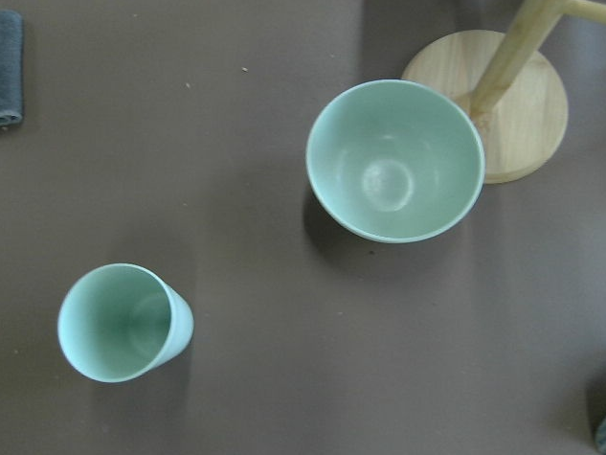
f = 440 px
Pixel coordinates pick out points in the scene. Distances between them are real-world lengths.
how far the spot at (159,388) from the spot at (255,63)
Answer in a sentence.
From the spot at (159,388) to the spot at (255,63) it is 0.307 meters.

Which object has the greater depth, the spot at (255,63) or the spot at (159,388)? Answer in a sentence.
Of the pair the spot at (255,63) and the spot at (159,388), the one farther out is the spot at (255,63).

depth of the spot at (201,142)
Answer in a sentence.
In this image, the depth of the spot at (201,142) is roughly 0.412 meters.

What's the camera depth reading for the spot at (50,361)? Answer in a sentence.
Measured from the camera, the spot at (50,361) is 0.368 meters away.

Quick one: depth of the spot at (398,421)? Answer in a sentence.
From where the picture was taken, the spot at (398,421) is about 0.344 meters away.

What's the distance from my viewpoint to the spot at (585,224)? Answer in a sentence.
In camera coordinates, the spot at (585,224) has a depth of 0.378 meters.

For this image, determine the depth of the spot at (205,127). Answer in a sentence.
The range from the camera to the spot at (205,127) is 0.416 meters.

